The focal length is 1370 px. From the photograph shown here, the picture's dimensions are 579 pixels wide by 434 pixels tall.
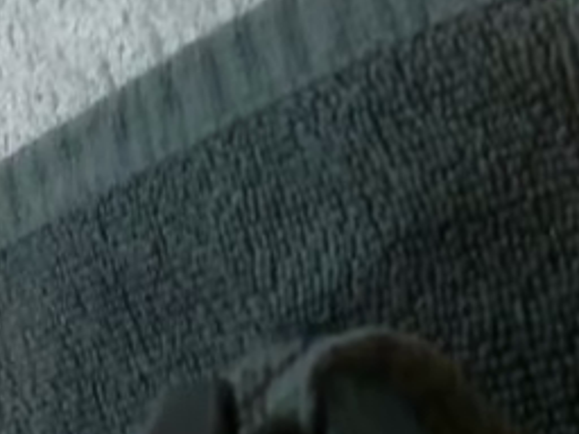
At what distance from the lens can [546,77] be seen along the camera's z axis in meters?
0.132

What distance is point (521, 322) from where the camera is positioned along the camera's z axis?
13.2cm

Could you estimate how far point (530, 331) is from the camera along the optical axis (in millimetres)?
131

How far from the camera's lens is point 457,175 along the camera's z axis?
5.25 inches

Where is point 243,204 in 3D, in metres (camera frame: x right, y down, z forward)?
(-0.005, -0.001, 0.151)

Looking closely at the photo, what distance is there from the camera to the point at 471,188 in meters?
0.133

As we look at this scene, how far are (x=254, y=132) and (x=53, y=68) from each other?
8.5cm

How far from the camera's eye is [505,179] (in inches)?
5.13

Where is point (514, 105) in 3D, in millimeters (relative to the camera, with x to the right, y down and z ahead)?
(21, -10, 129)

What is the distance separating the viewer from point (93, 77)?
219 millimetres

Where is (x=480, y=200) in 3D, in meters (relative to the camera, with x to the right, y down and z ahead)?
(0.018, -0.002, 0.132)

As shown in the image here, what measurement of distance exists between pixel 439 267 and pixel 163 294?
38 millimetres

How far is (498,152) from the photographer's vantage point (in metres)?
0.130

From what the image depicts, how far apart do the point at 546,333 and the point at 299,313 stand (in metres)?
0.029

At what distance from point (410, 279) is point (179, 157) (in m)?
0.033

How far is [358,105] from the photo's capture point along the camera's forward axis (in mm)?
140
